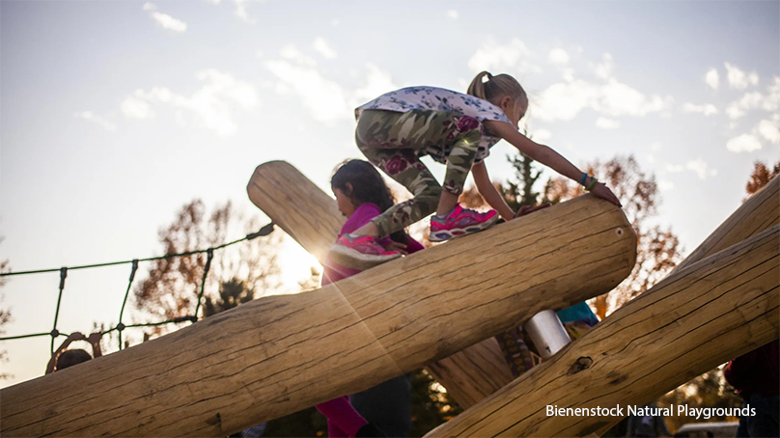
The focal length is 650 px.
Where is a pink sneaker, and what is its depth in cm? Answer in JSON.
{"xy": [360, 252], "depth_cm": 172.0}
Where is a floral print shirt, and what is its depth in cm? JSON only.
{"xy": [440, 104], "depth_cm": 199.6}
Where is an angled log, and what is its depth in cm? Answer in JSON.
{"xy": [321, 233], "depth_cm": 235.8}
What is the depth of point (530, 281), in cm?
144.1
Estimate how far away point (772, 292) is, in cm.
137.1
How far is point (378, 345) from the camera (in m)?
1.351
